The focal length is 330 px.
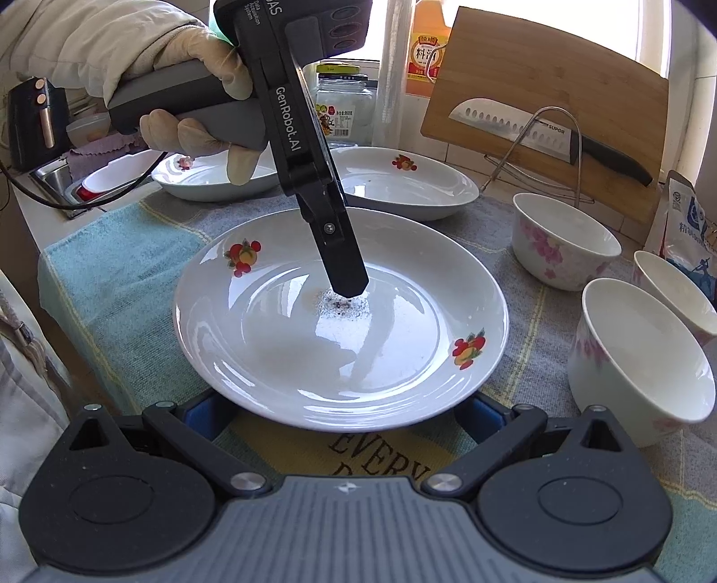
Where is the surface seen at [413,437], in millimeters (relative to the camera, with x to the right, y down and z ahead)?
(30, 59, 143)

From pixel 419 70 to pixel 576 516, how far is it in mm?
611

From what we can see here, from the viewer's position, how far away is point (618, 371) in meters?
0.106

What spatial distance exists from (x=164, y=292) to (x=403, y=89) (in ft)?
1.521

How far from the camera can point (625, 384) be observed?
4.07 inches

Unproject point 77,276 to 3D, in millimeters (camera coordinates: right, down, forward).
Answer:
(-230, -27, 214)

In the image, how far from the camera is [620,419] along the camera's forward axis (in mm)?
112

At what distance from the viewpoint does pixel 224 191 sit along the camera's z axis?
0.959ft

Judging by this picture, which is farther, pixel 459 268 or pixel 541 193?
pixel 541 193

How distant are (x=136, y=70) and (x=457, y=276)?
261mm

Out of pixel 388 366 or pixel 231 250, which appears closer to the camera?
pixel 388 366

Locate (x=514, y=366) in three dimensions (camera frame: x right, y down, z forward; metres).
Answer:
(0.098, 0.034, 0.177)

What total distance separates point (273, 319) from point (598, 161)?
433 millimetres

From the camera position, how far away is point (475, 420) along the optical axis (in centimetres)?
10.8

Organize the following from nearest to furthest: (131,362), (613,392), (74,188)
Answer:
(613,392) → (131,362) → (74,188)

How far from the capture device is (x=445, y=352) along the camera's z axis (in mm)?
173

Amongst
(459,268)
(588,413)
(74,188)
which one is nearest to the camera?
(588,413)

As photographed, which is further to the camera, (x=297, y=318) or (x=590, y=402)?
(x=297, y=318)

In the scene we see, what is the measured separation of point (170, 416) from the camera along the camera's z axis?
76 mm

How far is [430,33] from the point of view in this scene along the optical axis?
0.405m

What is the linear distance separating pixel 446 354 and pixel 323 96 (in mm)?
473

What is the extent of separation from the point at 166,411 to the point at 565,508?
0.315 ft

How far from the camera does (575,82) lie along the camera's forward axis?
302 mm
